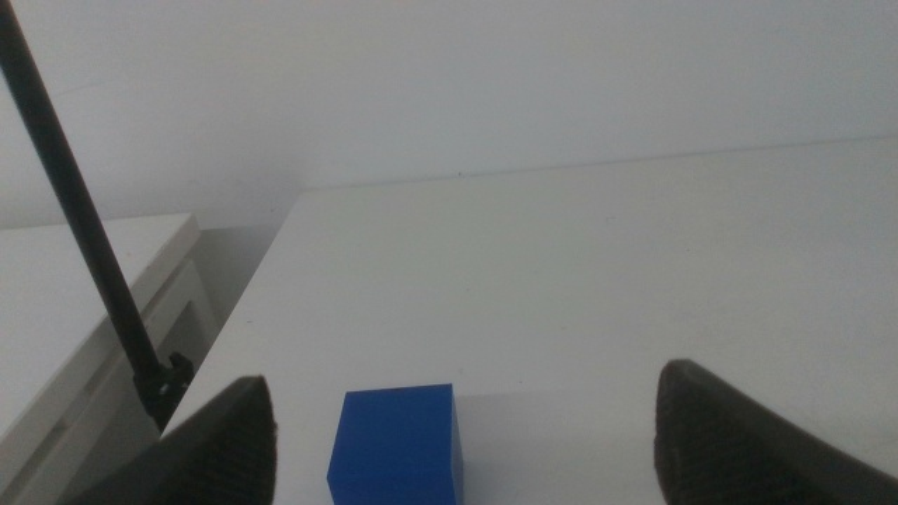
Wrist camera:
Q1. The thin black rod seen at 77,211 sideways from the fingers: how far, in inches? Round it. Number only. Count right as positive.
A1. -10

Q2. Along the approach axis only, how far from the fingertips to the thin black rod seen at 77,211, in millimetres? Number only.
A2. 313

